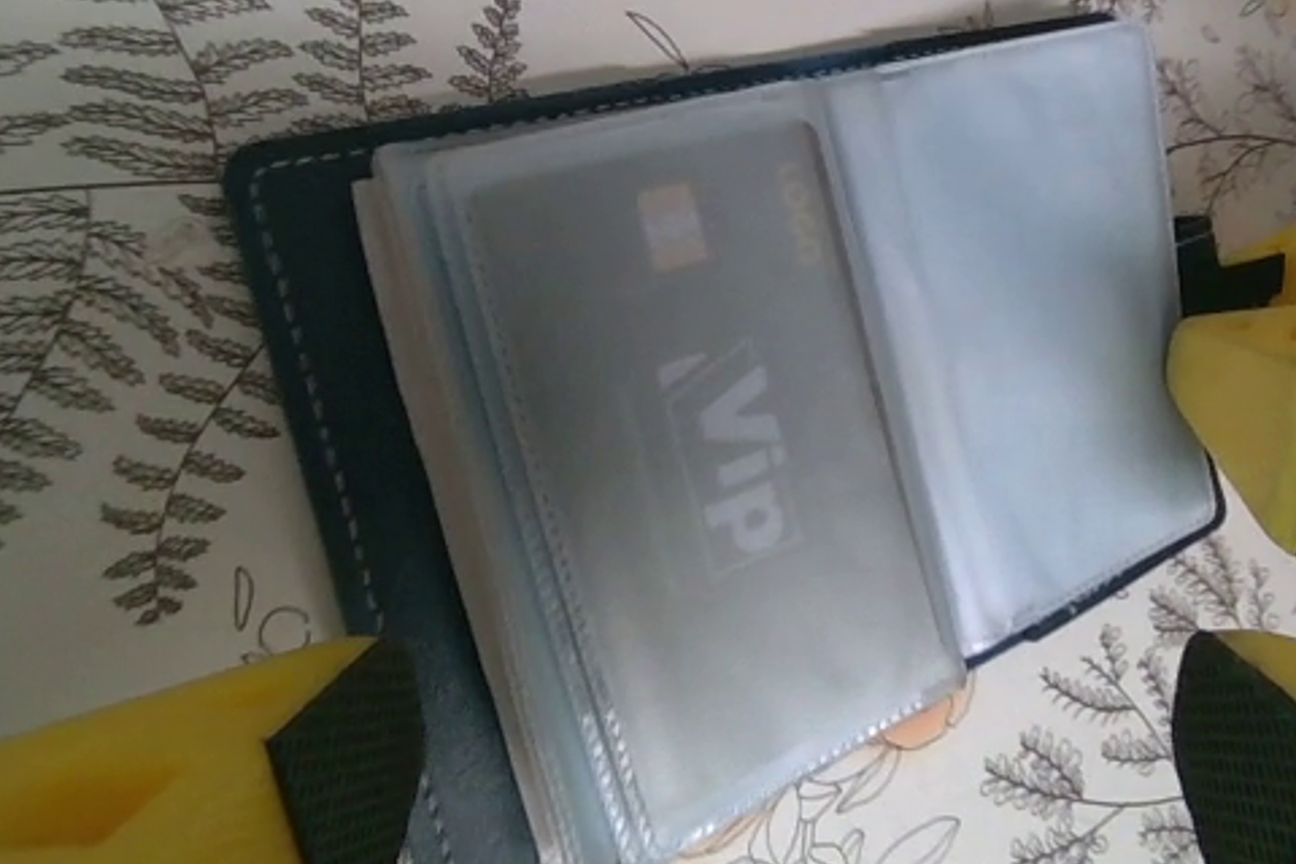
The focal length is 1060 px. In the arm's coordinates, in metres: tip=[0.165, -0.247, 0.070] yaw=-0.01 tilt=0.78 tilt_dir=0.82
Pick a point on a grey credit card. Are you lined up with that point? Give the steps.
Grey credit card: at (714, 433)
Where the gripper would land, going straight down: (598, 608)
Error right in the picture ~ 0.018 m
Error up in the picture ~ 0.020 m
Picture right, in the arm's axes = (cos(yaw), sin(yaw)) = (cos(-0.01), sin(-0.01)) = (1.000, -0.010)
Picture up, in the arm's axes = (-sin(yaw), cos(yaw)) = (0.010, 1.000)
Move = error right * picture right + error up * picture up = 0.018 * (1.000, -0.010) + 0.020 * (0.010, 1.000) = (0.018, 0.020) m
Goal = tip + move = (0.165, -0.247) + (0.018, 0.020) = (0.183, -0.227) m
Distance to move = sqrt(0.018**2 + 0.020**2) = 0.027 m
Lined up (within 0.02 m)? 0.027 >= 0.02, so no
